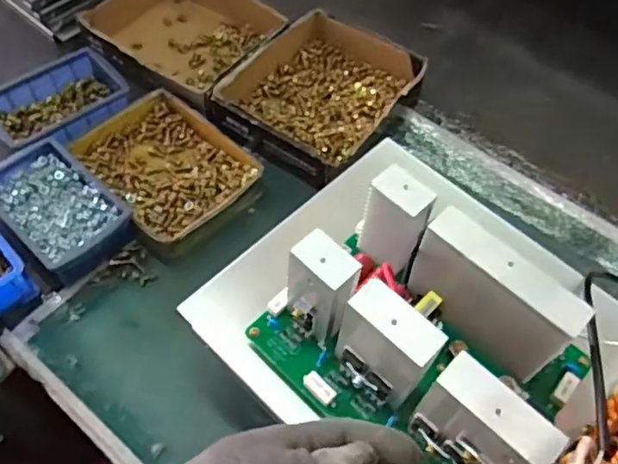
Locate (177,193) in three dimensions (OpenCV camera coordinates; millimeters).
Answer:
(-142, -41, 625)

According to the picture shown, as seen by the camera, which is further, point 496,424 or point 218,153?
point 218,153

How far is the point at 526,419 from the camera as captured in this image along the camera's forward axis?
309mm

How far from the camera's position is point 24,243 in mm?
566

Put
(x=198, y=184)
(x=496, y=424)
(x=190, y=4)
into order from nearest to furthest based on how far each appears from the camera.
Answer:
(x=496, y=424), (x=198, y=184), (x=190, y=4)

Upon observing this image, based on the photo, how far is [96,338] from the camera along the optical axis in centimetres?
54.4

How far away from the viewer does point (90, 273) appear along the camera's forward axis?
588mm

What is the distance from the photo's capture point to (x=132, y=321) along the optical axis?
1.805ft

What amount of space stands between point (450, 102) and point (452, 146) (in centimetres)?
7.5

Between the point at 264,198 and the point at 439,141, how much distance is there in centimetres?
22.4

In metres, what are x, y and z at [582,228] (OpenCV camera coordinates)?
(0.291, -0.003, 0.627)

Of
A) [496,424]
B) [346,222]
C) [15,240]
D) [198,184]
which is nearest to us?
[496,424]

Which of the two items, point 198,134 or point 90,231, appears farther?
point 198,134

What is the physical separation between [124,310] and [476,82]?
1.694ft

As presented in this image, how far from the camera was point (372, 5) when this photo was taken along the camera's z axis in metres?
0.983

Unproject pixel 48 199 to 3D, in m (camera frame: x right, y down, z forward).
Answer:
(-0.270, -0.034, 0.601)

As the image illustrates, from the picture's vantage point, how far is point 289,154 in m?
0.647

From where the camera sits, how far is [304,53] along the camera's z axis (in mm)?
756

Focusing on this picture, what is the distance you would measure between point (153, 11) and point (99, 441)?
1.869ft

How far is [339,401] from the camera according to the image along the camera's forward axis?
15.53 inches

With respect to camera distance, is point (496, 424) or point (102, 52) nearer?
point (496, 424)

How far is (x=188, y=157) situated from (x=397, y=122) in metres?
0.255

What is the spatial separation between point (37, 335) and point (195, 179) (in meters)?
0.220
